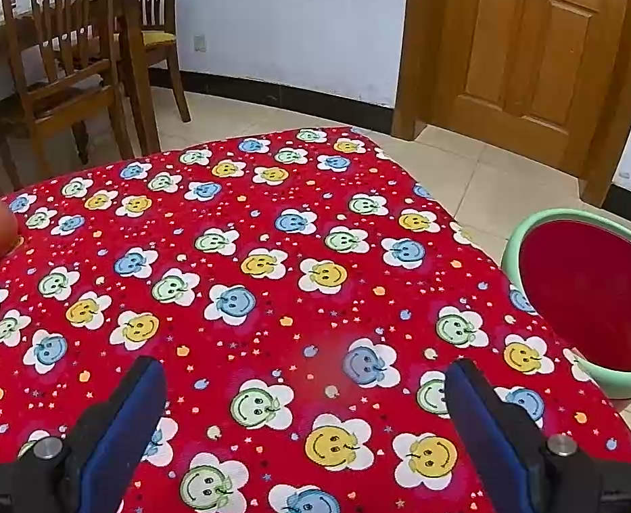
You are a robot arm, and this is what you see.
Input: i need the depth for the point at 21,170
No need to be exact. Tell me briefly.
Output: The point at 21,170 sits about 1.5 metres away.
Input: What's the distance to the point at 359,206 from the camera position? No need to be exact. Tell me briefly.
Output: About 0.4 metres from the camera.
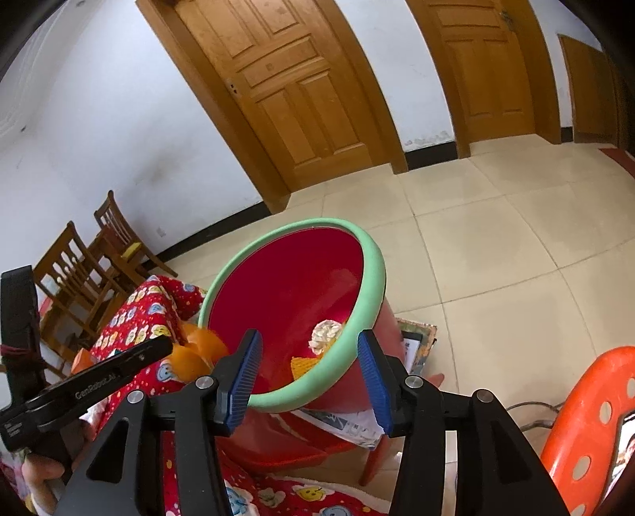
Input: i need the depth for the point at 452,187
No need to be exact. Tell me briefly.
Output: The point at 452,187 sits about 1.1 metres away.
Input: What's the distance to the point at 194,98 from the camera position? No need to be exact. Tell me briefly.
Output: About 1.1 metres from the camera.
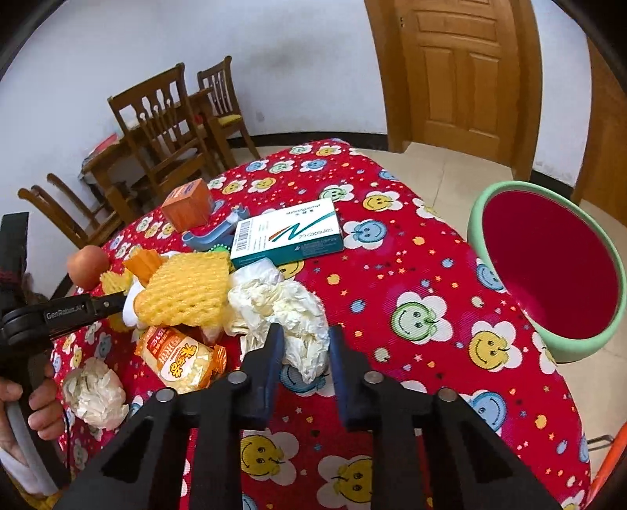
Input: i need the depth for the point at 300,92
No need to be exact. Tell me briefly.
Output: The point at 300,92 sits about 1.4 metres away.
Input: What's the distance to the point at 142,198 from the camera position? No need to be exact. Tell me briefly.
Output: About 1.1 metres from the camera.
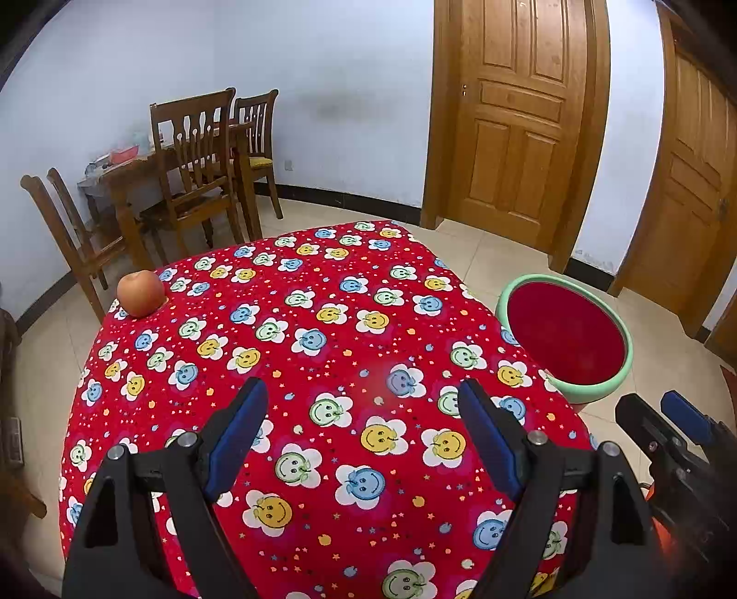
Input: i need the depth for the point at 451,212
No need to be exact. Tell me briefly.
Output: The point at 451,212 sits about 1.8 metres away.
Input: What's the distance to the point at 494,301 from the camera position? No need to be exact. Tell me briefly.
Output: About 1.2 metres from the camera.
